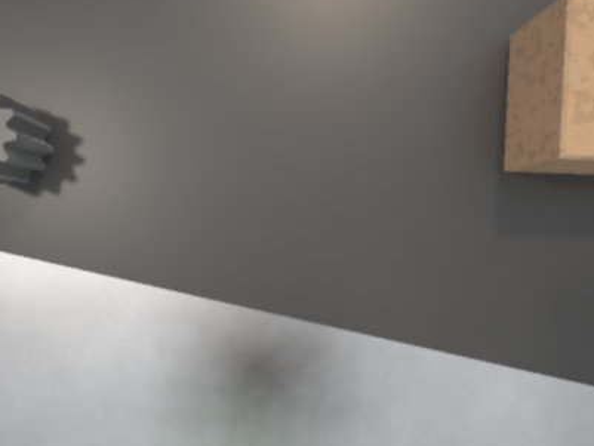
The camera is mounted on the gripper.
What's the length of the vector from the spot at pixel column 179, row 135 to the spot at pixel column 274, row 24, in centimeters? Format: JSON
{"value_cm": 4.2}
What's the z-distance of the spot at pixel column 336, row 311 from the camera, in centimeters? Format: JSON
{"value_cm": 14.2}
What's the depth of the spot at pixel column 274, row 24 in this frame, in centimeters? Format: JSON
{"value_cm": 14.1}
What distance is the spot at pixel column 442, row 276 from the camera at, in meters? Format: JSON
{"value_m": 0.144}
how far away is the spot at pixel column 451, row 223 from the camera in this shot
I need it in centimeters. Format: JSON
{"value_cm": 14.4}
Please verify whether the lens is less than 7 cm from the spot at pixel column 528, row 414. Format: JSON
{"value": false}
